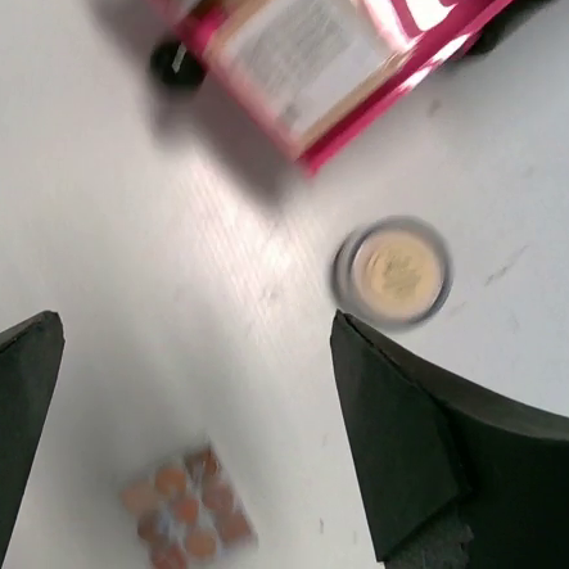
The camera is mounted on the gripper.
**Give the horizontal offset in the image from the fingertips to the round gold compact near (392, 266).
[A] 105 mm right
[B] 105 mm left**
A

**What depth does the camera see the round gold compact near (392, 266) at?
[A] 169 mm
[B] 101 mm
[C] 284 mm**
C

